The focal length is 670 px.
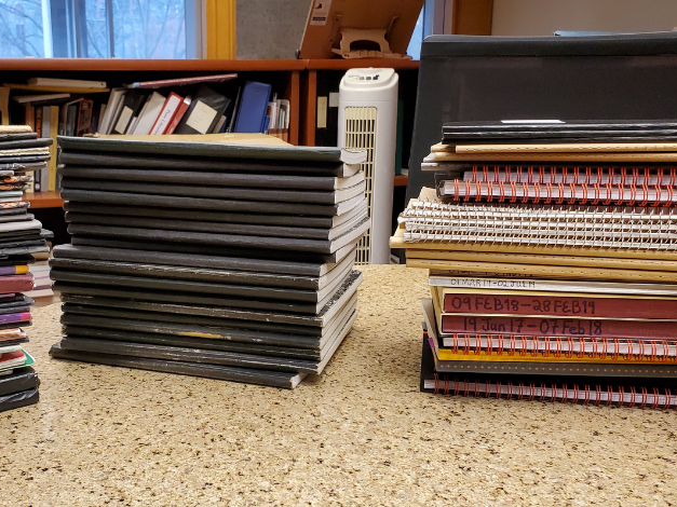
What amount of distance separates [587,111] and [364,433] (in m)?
1.06

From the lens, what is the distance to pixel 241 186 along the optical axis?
0.68m

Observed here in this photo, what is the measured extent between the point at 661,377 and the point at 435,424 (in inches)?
9.0

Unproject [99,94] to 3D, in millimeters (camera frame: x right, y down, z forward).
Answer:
(-914, -612, 2474)

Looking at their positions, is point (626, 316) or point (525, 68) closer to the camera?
point (626, 316)

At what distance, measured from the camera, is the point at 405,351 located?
0.82m

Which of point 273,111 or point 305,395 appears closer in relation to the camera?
point 305,395

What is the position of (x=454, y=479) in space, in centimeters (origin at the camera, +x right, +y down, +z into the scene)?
(9, 17, 52)

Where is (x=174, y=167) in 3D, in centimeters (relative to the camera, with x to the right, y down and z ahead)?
(-17, -9, 69)

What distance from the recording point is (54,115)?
7.78 feet

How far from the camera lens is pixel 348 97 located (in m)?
2.37

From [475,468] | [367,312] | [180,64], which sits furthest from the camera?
[180,64]

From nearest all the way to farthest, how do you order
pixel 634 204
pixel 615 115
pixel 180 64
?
pixel 634 204 → pixel 615 115 → pixel 180 64

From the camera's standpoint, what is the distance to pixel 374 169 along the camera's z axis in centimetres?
242

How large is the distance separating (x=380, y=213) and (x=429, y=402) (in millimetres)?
1785

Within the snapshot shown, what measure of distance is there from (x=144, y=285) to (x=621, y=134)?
49cm

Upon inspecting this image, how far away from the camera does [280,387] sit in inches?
27.2

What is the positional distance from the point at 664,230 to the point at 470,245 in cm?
17

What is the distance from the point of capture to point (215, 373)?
704 mm

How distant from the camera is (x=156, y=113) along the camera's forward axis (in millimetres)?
2426

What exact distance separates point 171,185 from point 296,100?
1974mm

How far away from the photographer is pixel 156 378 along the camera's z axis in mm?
703

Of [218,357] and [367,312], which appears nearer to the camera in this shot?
[218,357]
